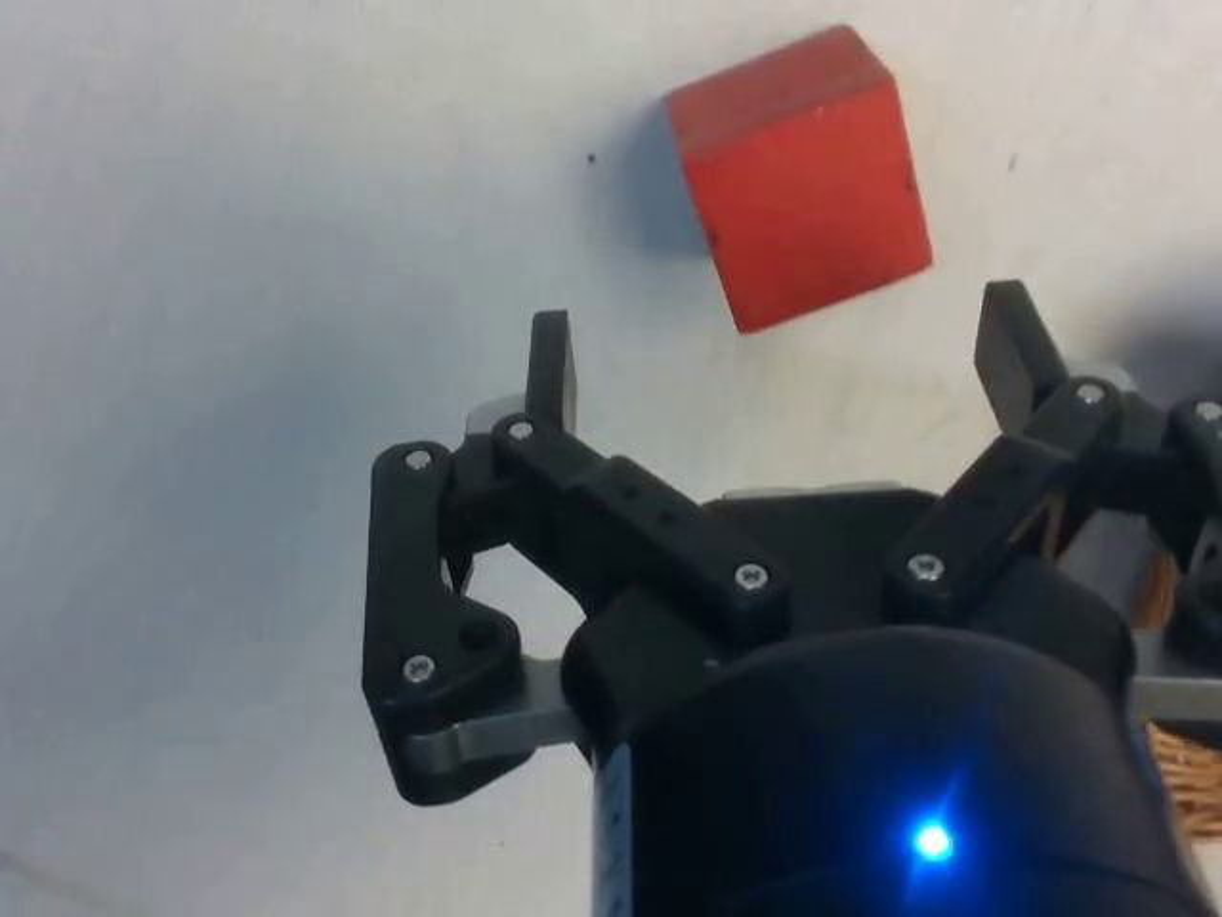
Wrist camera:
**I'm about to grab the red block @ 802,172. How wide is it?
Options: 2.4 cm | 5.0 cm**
5.0 cm

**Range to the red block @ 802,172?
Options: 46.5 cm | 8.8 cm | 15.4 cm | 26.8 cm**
26.8 cm

